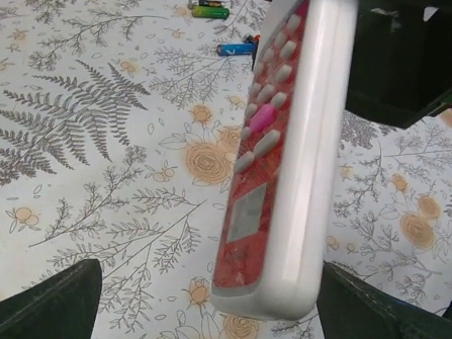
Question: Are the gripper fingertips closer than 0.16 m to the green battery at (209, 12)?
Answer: no

